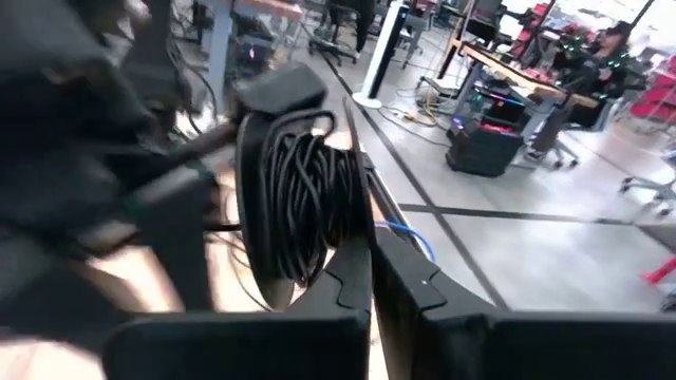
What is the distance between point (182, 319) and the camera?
0.111ft

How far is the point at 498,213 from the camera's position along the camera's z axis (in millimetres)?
2400

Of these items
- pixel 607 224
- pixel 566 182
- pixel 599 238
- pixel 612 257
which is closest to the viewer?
pixel 612 257

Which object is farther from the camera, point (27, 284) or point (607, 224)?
point (607, 224)

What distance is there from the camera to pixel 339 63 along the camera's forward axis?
414.0cm

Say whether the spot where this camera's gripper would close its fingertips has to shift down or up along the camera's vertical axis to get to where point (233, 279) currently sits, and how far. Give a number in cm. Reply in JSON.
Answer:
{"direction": "down", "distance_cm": 9.0}

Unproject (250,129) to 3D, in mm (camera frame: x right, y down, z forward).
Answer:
(-29, -19, 113)

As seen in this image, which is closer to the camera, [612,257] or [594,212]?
[612,257]

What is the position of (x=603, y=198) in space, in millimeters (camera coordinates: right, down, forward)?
(2477, 112, 3124)

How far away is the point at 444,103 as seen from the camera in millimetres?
3738

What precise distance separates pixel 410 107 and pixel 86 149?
3.779 m

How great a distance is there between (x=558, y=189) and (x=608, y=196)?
0.639 metres

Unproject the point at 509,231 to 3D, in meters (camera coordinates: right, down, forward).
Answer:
(1.142, 0.296, 2.238)

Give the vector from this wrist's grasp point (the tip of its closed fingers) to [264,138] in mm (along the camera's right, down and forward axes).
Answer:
(-36, -35, 10)

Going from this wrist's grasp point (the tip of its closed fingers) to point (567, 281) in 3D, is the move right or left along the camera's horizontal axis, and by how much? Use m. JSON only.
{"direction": "right", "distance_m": 1.349}

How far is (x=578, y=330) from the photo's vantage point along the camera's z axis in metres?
0.033

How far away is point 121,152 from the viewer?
108 millimetres

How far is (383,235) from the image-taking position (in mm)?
96

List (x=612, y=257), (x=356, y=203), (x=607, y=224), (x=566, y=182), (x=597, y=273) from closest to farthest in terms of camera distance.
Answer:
1. (x=356, y=203)
2. (x=597, y=273)
3. (x=612, y=257)
4. (x=607, y=224)
5. (x=566, y=182)

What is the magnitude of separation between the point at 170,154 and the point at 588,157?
4.898 m

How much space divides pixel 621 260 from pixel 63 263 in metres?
3.099

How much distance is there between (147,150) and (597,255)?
2.916 metres

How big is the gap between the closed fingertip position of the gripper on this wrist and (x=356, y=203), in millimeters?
14

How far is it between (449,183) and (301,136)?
259.4cm

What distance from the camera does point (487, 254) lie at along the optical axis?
1962 mm

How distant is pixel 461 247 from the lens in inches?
76.56

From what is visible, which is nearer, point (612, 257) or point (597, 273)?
point (597, 273)
